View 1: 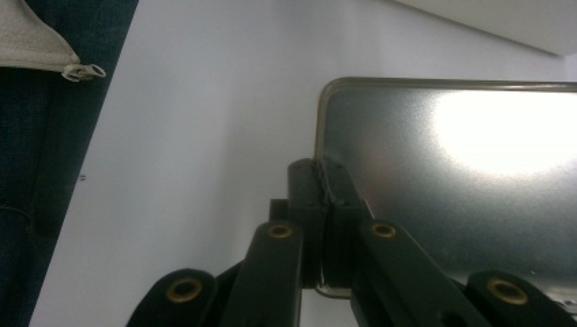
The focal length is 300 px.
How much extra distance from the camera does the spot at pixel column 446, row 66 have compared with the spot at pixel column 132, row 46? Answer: Roughly 0.071 m
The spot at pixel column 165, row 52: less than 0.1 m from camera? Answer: No
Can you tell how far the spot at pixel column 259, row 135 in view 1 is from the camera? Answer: Roughly 0.173 m
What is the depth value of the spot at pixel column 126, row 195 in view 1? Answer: Roughly 0.143 m
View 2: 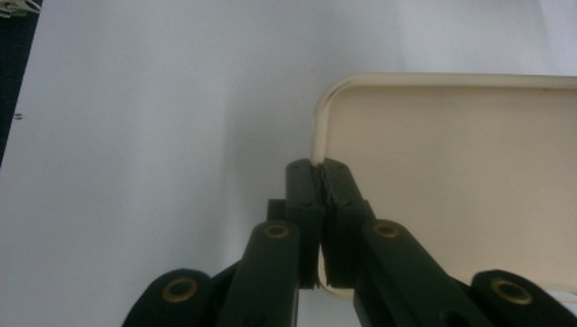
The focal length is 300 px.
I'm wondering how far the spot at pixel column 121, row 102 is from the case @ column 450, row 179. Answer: Roughly 0.156 m
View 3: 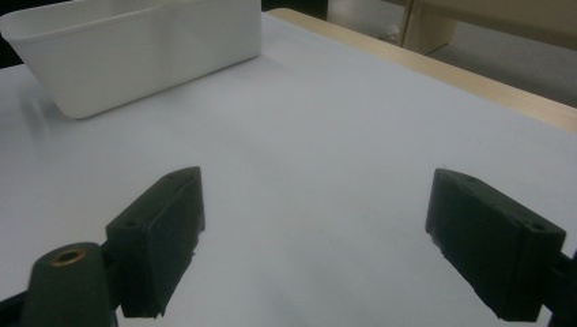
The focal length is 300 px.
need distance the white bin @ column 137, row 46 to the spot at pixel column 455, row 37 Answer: Roughly 2.425 m
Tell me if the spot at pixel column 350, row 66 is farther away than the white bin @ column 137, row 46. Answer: Yes
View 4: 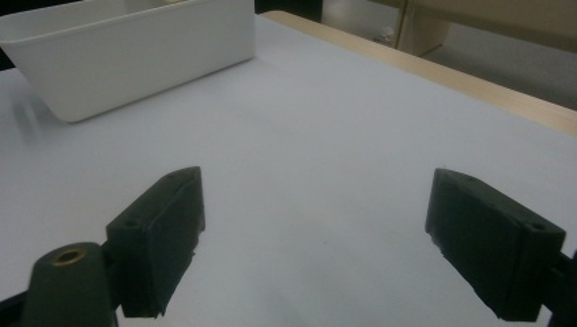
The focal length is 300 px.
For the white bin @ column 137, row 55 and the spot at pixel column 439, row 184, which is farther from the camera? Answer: The white bin @ column 137, row 55
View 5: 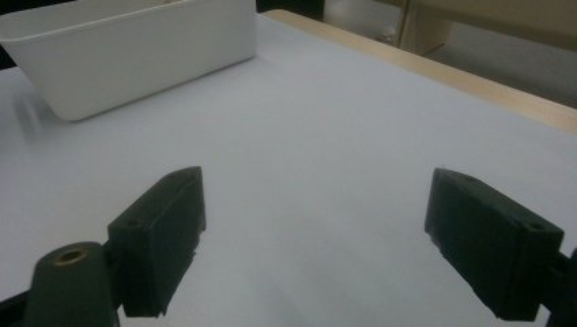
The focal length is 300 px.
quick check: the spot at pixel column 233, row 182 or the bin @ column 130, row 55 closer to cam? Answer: The spot at pixel column 233, row 182
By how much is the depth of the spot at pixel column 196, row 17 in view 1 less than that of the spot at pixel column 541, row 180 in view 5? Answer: 0.059 m
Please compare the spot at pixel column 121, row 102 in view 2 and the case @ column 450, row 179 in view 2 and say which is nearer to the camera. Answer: The case @ column 450, row 179 in view 2
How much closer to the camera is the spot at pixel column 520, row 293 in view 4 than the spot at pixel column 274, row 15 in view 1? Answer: 0.138 m
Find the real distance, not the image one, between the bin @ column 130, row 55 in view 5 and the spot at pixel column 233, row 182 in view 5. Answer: Roughly 0.191 m
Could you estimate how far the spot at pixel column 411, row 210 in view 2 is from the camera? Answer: Roughly 0.127 m
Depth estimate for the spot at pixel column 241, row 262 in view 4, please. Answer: Roughly 0.203 m
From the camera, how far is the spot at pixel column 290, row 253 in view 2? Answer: Roughly 0.063 m
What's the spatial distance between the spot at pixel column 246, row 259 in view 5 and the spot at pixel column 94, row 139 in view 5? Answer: Roughly 0.218 m
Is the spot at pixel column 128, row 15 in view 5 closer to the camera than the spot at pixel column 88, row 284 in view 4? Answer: No
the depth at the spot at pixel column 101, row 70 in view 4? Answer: Roughly 0.309 m
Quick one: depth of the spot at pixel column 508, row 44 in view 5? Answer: Roughly 2.042 m
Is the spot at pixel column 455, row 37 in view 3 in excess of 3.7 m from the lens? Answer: No
